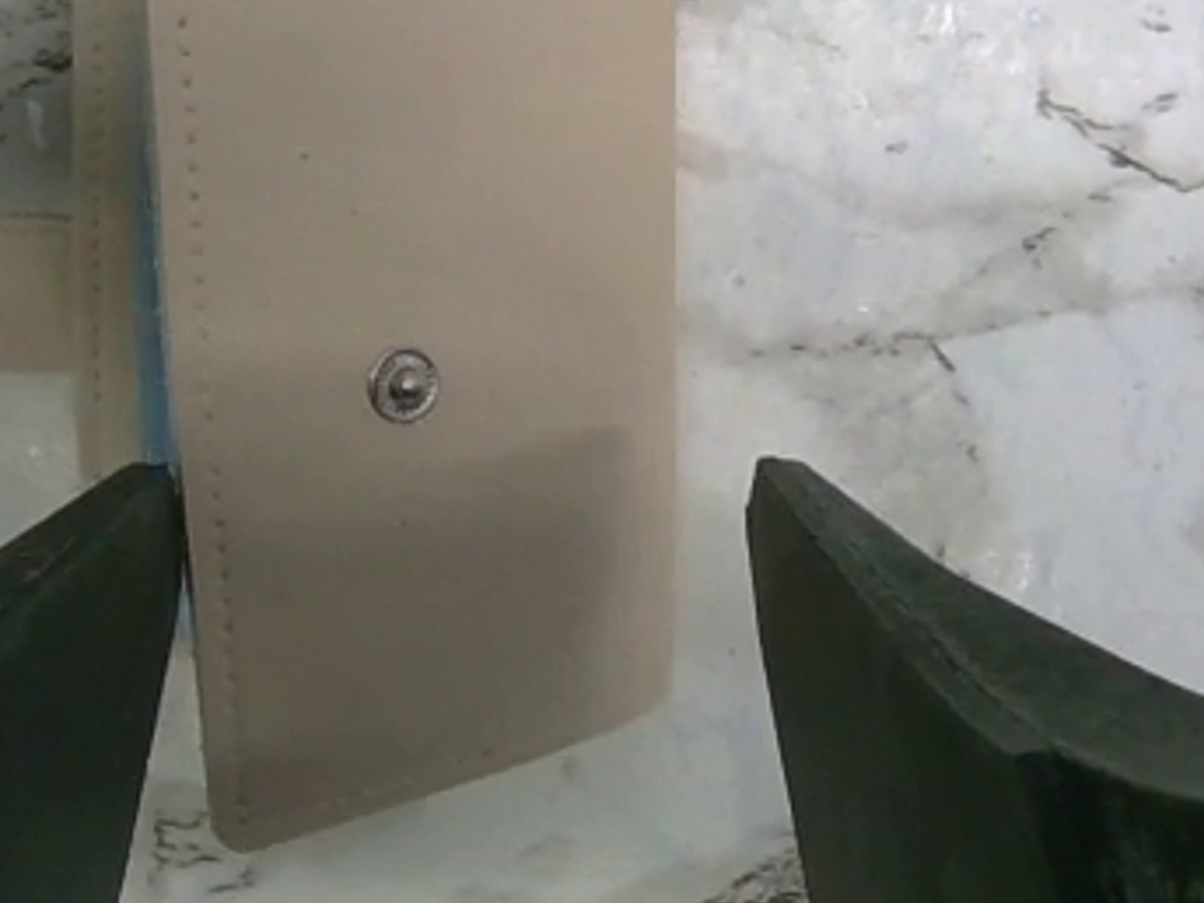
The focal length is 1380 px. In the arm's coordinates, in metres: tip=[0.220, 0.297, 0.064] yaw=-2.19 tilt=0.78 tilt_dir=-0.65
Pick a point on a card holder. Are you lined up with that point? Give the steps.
Card holder: at (358, 267)
Going straight down, the gripper lands at: (466, 470)
Gap right in the picture ≈ -0.012 m
Gap up in the picture ≈ 0.025 m
Picture right, in the arm's axes = (cos(yaw), sin(yaw)) = (cos(-2.19), sin(-2.19)) = (-0.580, -0.814)
Picture up, in the arm's axes = (-sin(yaw), cos(yaw)) = (0.814, -0.580)
Move = gap right · picture right + gap up · picture up = -0.012 · (-0.580, -0.814) + 0.025 · (0.814, -0.580) = (0.027, -0.005) m
Goal = tip + move = (0.220, 0.297) + (0.027, -0.005) = (0.247, 0.292) m
Distance to move = √(0.027² + (-0.005)²) = 0.027 m
Lined up (within 0.02 m)? 0.027 ≥ 0.02, so no
